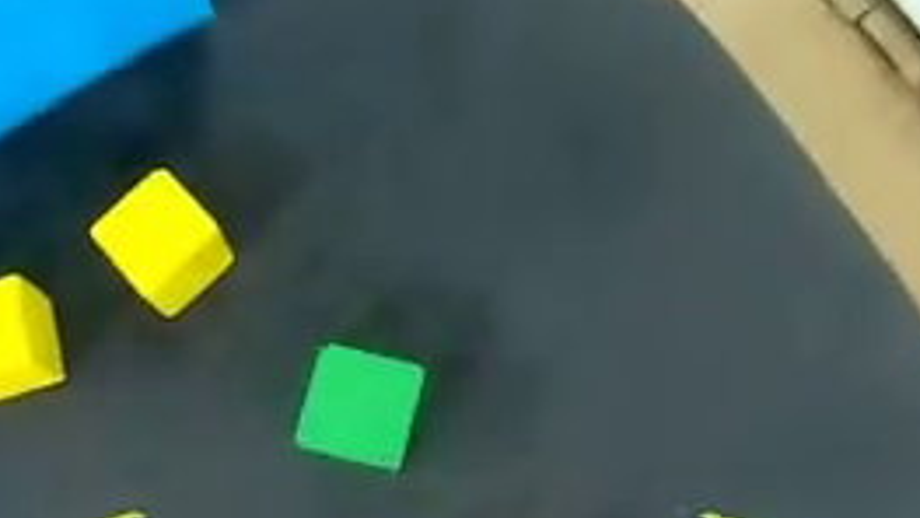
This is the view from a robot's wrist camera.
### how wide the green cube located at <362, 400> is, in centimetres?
roughly 3.0 cm

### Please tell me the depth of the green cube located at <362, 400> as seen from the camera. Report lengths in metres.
roughly 0.198 m

